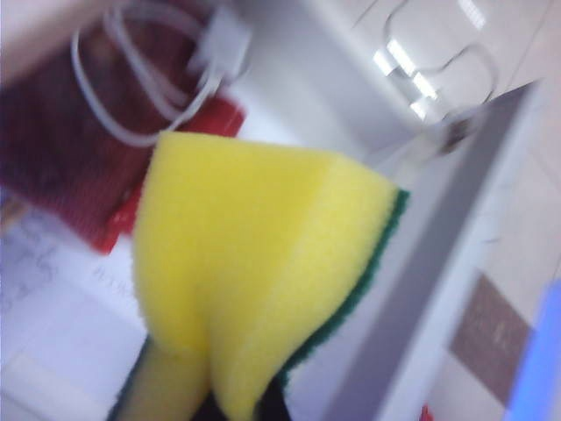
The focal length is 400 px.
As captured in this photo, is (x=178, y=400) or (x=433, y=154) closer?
(x=178, y=400)

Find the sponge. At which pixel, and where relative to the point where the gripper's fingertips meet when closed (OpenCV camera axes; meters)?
(263, 263), offset (0.004, -0.027, -0.008)

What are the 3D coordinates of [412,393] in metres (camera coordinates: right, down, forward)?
(0.062, 0.090, 0.199)

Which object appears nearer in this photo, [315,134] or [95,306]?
[95,306]

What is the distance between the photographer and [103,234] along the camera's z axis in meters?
0.256

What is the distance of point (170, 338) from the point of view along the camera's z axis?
0.317ft

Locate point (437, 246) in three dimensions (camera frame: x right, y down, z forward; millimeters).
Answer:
(93, 21, 248)

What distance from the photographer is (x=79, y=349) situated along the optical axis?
247 mm

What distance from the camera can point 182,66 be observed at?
0.283m

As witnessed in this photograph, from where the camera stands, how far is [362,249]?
3.66 inches

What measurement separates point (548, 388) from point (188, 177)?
0.232 meters

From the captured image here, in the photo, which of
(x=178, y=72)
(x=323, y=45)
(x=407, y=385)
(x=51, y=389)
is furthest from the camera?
(x=323, y=45)

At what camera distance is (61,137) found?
0.759ft

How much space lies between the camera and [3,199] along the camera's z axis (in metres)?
0.230

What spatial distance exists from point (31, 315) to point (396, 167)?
28.1cm

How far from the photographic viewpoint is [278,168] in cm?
9.1

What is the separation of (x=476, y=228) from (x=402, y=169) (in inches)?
4.00

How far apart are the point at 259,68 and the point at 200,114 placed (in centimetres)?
8.3
